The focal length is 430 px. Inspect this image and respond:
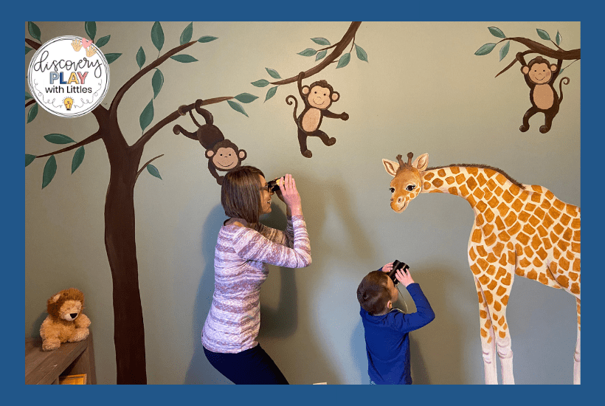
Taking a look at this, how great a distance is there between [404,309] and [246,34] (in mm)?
1725

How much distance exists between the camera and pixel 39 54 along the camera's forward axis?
2.30 m

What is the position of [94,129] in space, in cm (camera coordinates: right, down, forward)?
(-112, -40, 231)

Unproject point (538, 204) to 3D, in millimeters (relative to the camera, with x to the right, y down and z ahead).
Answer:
(1286, 10, 2336)

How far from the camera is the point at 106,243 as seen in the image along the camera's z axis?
2.35 m

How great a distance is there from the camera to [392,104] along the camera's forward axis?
2.30 metres

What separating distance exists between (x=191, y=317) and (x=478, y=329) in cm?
159

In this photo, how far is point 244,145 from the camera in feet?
7.56

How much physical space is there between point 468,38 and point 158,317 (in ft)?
7.45

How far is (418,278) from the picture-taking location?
7.75 feet

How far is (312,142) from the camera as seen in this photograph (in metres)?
2.31

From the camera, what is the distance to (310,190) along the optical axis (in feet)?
7.65

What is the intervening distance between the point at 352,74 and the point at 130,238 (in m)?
1.49

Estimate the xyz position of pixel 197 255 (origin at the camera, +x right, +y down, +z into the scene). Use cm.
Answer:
(-58, 29, 236)

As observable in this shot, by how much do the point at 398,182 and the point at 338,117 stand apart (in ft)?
1.57

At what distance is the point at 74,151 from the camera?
232 centimetres

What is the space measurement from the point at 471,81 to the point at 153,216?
187 cm

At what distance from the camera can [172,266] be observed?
2.36 meters
